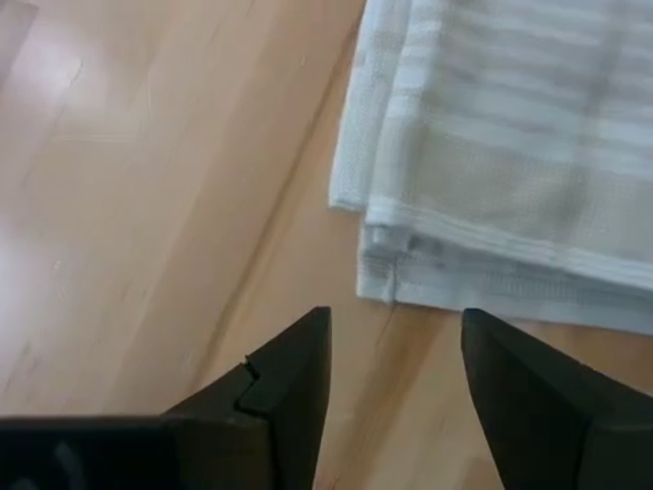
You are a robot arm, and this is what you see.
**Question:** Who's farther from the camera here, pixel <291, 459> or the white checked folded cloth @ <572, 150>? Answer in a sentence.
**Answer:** Comparing pixel <291, 459> with the white checked folded cloth @ <572, 150>, the object at greater depth is the white checked folded cloth @ <572, 150>.

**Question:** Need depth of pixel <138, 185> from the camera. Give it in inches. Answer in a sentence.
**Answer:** Seen from the camera, pixel <138, 185> lies at a depth of 7.3 in.

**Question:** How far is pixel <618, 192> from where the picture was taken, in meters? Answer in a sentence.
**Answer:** From where the picture was taken, pixel <618, 192> is about 0.123 m away.

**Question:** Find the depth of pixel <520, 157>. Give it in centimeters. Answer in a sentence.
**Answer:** Looking through the camera, pixel <520, 157> is about 12.8 cm away.

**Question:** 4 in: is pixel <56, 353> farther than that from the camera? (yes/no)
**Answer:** Yes

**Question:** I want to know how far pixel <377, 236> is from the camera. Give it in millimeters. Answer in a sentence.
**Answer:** Pixel <377, 236> is at a depth of 145 mm.

